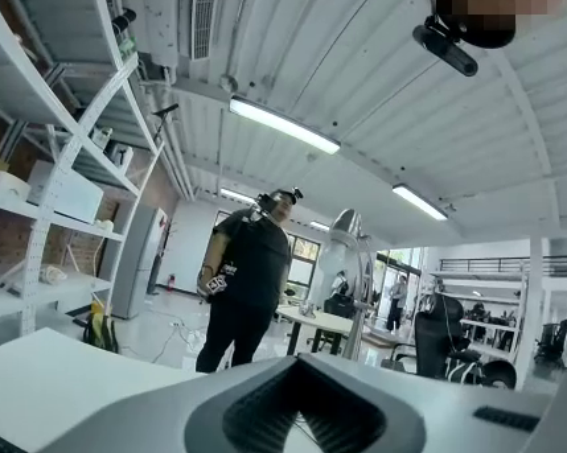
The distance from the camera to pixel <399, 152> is 241.3 cm.
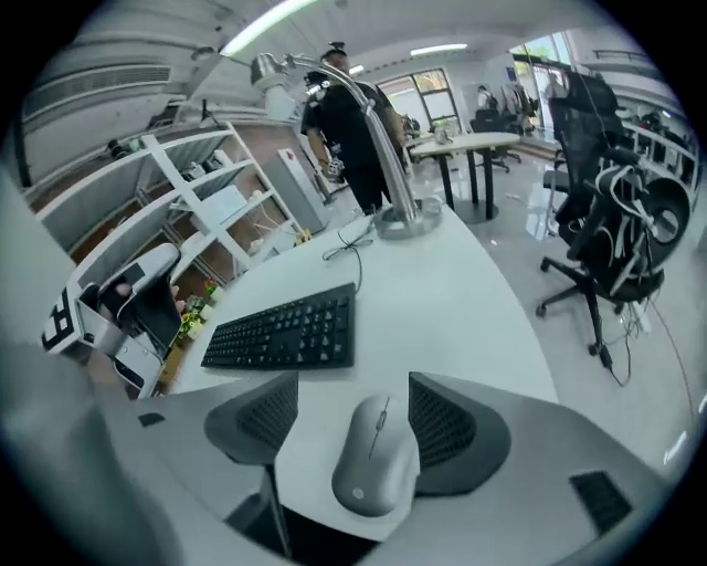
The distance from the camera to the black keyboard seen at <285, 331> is 25.7 cm.
